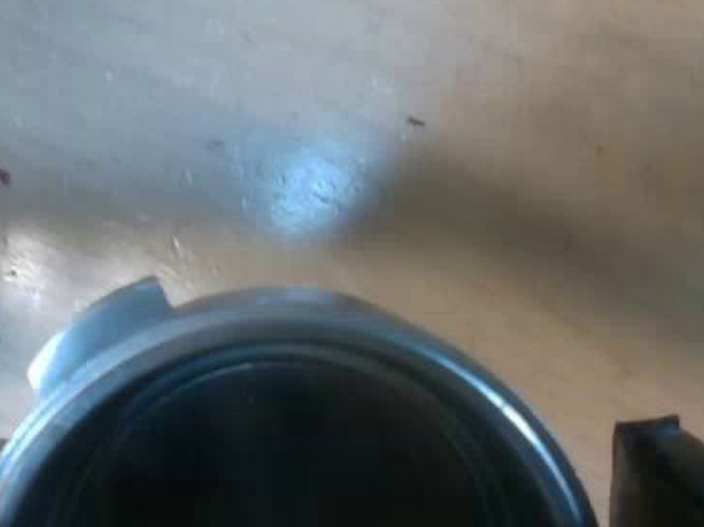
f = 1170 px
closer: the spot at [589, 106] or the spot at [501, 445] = the spot at [501, 445]
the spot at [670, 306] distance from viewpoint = 11 inches
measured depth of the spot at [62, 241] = 11 inches
